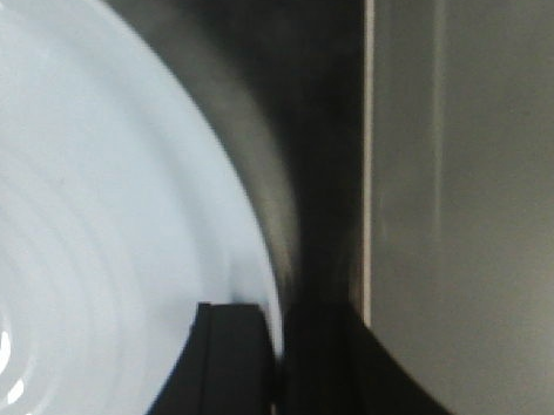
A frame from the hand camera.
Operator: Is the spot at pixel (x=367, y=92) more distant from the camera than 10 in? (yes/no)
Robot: No
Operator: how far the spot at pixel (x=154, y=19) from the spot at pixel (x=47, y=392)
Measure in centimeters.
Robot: Around 10.4 cm
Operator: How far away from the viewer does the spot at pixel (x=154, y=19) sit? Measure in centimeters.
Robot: Around 11.6 cm
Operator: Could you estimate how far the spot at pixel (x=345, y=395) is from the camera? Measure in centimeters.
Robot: Around 8.4 cm
